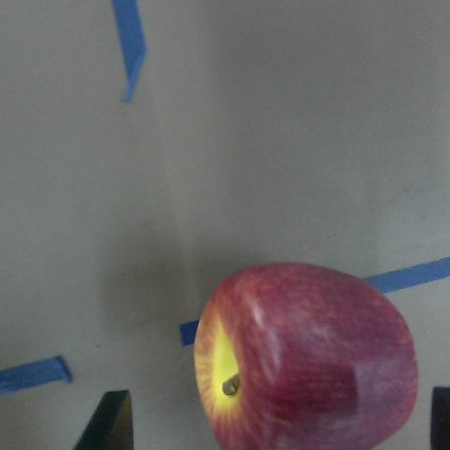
The camera is separated from the red apple near 306,371 by 0.155 m.
To be in line with the red apple near 306,371, the fingertips should slide 0.009 m to the right.
